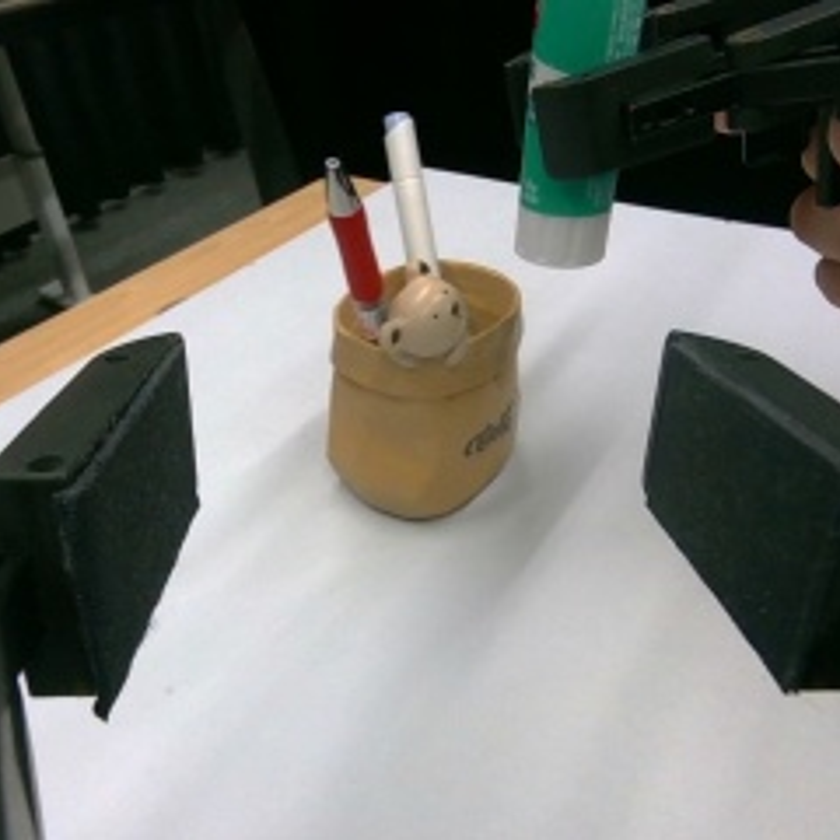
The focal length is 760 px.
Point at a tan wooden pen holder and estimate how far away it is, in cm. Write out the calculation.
Location: (425, 414)
Edge pixels: (334, 384), (516, 392)
Apparent span = sqrt((516 - 334)^2 + (392 - 384)^2) = 182 px
Real span: about 7.2 cm
Depth = focal length * real span / apparent span = 760 * 7.2 / 182 = 30.1 cm
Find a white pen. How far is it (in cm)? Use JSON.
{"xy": [404, 159], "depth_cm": 31.1}
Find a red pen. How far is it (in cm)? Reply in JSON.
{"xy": [348, 215], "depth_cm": 22.5}
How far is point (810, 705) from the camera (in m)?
0.23
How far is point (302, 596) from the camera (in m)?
0.29
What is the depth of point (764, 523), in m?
0.09
